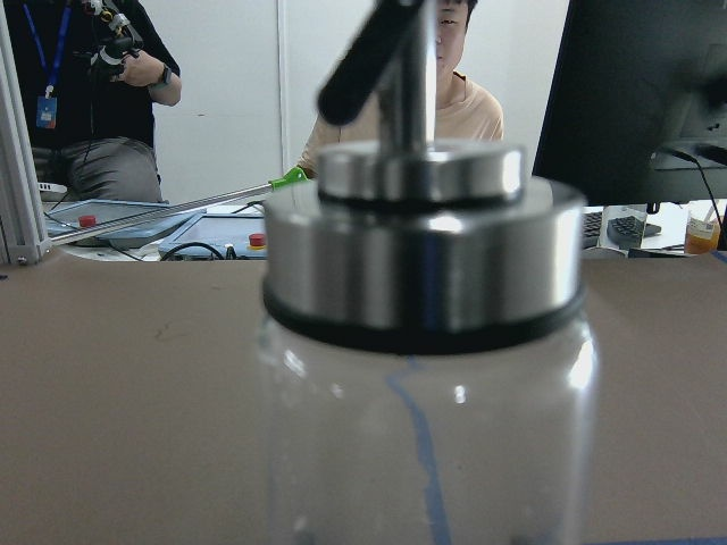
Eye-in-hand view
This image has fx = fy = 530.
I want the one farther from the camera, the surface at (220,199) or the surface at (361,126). The surface at (361,126).
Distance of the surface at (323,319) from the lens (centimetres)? About 29.8 centimeters.
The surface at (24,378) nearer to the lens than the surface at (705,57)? Yes.
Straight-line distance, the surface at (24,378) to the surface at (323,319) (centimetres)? About 23.2 centimeters.
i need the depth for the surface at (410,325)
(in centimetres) About 29.3 centimeters.
